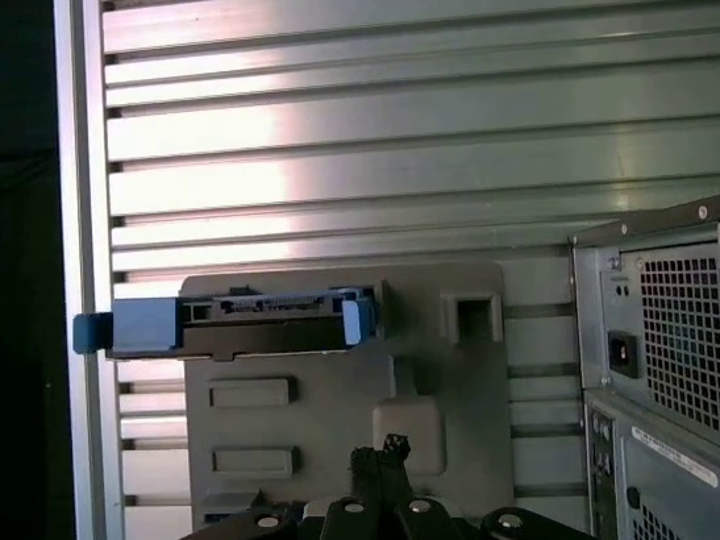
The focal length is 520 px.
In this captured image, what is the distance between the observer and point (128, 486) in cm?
36.2

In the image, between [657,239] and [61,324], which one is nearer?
[657,239]

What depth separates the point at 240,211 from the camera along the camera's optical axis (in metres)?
0.364

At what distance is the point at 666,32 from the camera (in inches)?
13.67

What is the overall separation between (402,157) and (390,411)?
198mm

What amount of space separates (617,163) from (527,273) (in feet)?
0.308

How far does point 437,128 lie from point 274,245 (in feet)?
0.450

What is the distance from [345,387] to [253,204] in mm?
140

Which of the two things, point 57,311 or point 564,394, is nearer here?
point 564,394

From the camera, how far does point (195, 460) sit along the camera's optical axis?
35.2 centimetres

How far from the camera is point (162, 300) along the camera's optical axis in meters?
0.203

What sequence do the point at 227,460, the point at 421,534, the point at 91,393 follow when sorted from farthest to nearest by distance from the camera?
the point at 91,393
the point at 227,460
the point at 421,534

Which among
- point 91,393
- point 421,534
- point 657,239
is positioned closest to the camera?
point 421,534

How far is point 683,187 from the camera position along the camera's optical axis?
13.59 inches

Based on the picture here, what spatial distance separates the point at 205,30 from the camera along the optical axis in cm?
36.7

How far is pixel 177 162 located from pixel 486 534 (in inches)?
12.97

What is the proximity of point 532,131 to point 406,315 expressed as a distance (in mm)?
150

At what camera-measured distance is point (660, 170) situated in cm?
34.6

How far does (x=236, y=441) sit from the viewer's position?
348 millimetres

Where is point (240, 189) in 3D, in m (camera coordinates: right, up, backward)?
(-0.084, 0.057, -0.363)

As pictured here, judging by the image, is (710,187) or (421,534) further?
(710,187)

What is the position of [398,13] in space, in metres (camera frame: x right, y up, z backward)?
(0.026, 0.176, -0.357)

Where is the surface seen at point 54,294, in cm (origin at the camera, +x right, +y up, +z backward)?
(-70.8, -5.6, -118.1)
